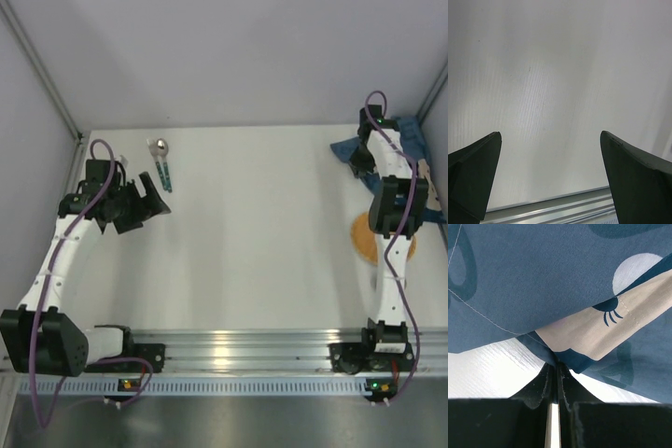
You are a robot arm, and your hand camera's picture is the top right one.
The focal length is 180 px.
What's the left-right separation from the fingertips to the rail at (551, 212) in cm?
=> 0.5 to the right
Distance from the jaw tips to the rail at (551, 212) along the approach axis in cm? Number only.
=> 1.4
